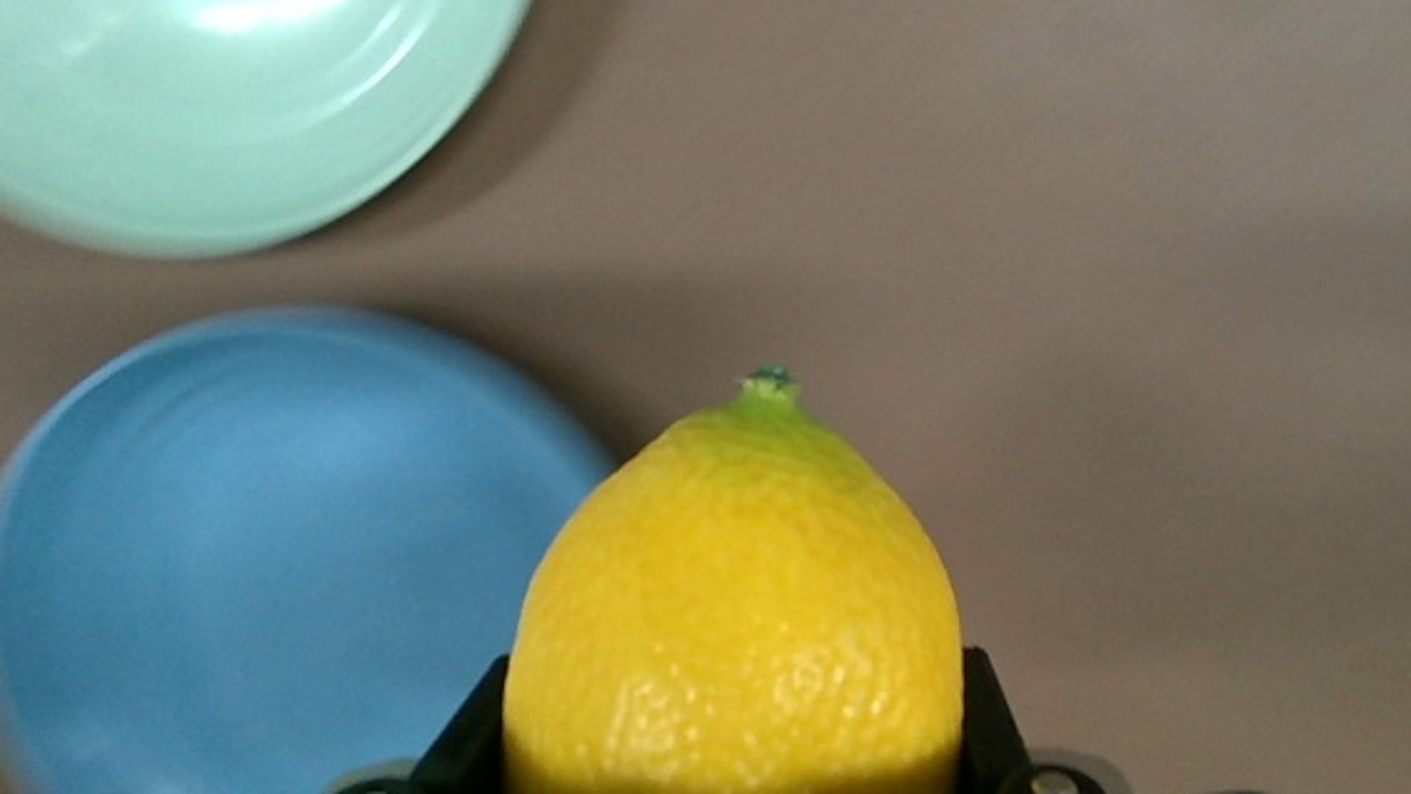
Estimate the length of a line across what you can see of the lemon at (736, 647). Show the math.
Physical span: about 5.8 cm
Endpoints: (513, 647), (960, 647)
Span in the image = 960 - 513 = 447 px
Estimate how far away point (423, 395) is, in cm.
27.0
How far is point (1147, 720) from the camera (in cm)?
28.0
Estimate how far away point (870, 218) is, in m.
0.261
